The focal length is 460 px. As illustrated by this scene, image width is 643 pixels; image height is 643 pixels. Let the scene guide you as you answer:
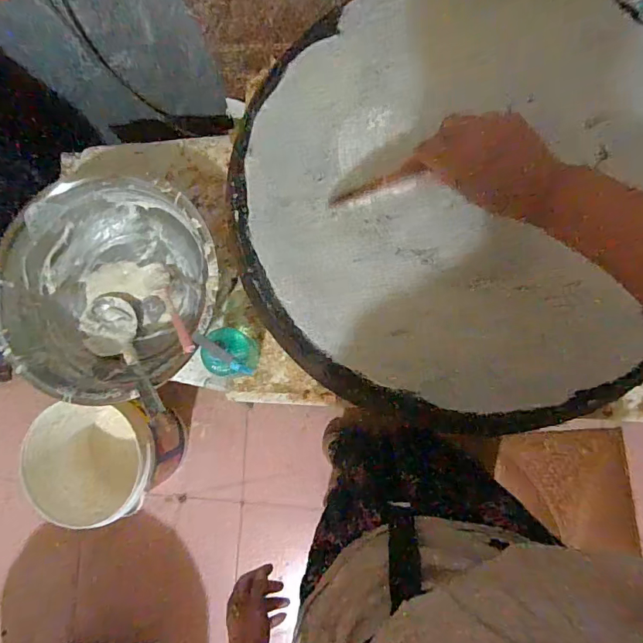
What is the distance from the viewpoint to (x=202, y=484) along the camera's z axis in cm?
138.0

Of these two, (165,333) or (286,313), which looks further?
(165,333)

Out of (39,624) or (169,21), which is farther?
(39,624)

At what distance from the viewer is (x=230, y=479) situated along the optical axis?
139.0cm

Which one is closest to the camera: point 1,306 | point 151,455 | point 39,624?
point 1,306

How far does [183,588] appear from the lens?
1.344 metres

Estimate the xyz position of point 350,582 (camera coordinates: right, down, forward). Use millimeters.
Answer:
(31, 307, 540)

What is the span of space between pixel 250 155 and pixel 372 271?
0.210m

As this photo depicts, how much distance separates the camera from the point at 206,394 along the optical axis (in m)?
1.416

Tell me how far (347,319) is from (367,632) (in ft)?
1.041

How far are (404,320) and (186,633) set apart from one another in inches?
51.82

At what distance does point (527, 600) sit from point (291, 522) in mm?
1032

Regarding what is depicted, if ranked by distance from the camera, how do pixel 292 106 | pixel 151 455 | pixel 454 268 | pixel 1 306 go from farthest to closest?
pixel 151 455 → pixel 1 306 → pixel 292 106 → pixel 454 268

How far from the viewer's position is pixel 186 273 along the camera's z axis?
2.820 feet

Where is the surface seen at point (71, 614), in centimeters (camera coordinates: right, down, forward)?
(-74.8, 87.1, 130.5)

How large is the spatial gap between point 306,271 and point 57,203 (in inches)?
21.85

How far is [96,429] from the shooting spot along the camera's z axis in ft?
4.270

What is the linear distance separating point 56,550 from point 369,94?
153.5 centimetres

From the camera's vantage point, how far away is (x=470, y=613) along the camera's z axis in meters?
0.428

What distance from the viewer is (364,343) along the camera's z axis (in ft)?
1.720

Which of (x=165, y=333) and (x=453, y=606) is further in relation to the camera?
(x=165, y=333)

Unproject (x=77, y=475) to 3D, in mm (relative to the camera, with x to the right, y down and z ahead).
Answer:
(-684, 429, 1228)

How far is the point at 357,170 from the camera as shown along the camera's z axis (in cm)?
53.2
